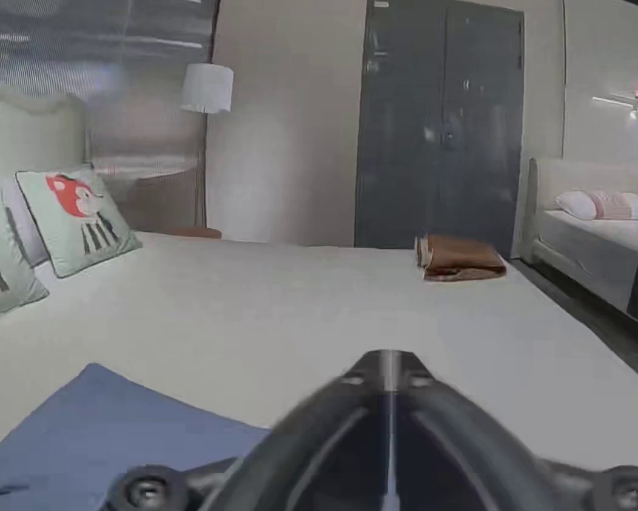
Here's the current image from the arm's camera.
Point (x=381, y=17) is at a depth of 2.4 meters.
The distance from point (x=290, y=65) to point (x=381, y=17) is 0.9 meters.
Point (x=290, y=65) sits 2.7 meters from the camera.
The camera sees point (x=265, y=48) at a depth of 2.7 meters.
In this image, the depth of point (x=624, y=139) is roughly 2.3 meters.
The distance of point (x=518, y=105) from point (x=624, y=139) is about 1.3 meters.
The direct distance between point (x=265, y=48) and point (x=354, y=178) works out to 1.4 meters.
